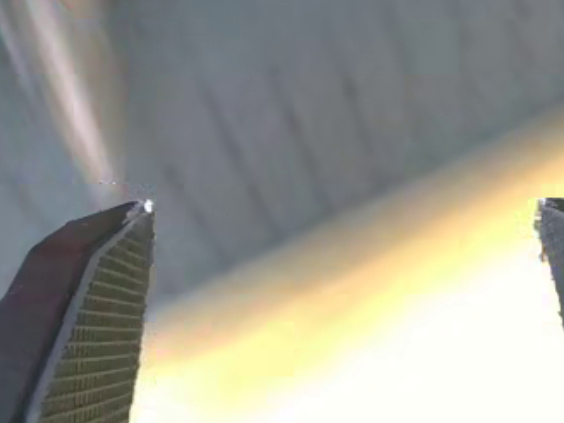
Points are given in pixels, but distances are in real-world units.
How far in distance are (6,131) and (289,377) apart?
145 mm

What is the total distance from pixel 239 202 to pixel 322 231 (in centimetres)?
4.1

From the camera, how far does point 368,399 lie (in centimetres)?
26.1

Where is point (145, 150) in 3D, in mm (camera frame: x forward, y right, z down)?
(224, -45, -20)

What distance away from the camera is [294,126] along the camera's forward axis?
23.8 centimetres

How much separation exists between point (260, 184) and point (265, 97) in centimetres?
3.8

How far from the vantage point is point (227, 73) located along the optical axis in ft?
0.702

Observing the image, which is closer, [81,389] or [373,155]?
[81,389]

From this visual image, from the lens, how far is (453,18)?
228 mm

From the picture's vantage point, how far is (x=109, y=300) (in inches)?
3.25

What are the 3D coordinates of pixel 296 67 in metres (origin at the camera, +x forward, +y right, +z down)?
(0.221, 0.005, -0.047)

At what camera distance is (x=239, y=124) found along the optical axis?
22.9cm

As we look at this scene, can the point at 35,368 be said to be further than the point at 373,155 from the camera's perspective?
No

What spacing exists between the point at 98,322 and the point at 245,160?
6.52 inches

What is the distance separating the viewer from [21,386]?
6.3 centimetres

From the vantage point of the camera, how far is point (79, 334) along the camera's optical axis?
0.072m

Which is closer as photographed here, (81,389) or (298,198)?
(81,389)

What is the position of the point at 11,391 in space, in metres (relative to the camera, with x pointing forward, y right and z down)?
(0.063, -0.024, 0.016)

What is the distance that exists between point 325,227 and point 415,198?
1.55 inches

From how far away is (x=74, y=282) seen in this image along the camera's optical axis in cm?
7.5

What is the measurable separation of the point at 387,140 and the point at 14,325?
0.201 m
